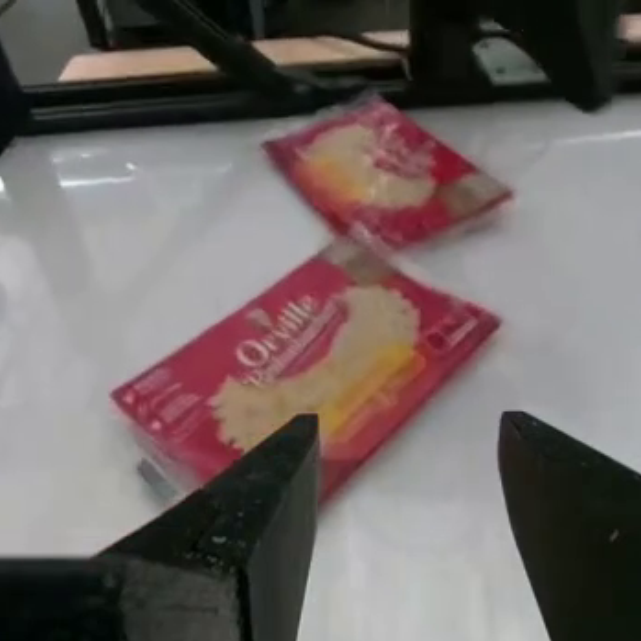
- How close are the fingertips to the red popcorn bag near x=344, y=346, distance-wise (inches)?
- 6.8 inches
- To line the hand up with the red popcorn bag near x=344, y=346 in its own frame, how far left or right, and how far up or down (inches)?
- left 0.5 inches; down 1.9 inches
